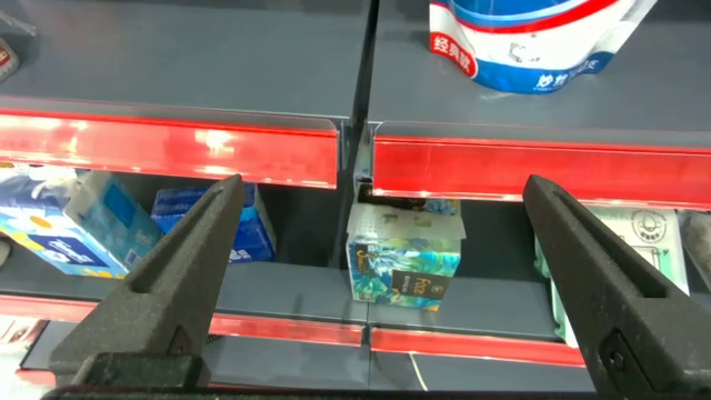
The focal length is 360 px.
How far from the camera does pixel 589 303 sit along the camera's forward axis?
88 mm

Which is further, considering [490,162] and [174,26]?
[174,26]

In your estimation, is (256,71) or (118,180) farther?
(118,180)

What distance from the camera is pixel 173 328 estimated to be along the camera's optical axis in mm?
76

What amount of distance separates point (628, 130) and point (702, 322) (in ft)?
0.637

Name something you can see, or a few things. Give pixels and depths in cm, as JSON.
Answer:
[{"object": "red shelf lip", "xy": [167, 145], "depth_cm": 24.7}]

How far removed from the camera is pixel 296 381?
2.716ft

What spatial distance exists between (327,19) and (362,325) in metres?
0.427

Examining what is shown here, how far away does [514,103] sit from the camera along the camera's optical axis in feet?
0.780

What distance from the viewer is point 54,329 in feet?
3.139

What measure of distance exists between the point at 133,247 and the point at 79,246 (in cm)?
7.1

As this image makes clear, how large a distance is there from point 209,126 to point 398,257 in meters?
0.262

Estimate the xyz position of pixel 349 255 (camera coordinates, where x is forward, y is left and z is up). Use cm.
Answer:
(43.4, 0.5, -6.6)

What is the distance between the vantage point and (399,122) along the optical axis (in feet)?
0.753

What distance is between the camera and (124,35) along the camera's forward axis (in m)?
0.297

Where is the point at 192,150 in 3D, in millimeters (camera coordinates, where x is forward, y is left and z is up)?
(247, 109, 33)

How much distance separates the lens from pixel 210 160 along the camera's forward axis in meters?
0.249

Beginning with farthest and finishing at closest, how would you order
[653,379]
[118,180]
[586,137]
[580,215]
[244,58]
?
[118,180], [244,58], [586,137], [580,215], [653,379]
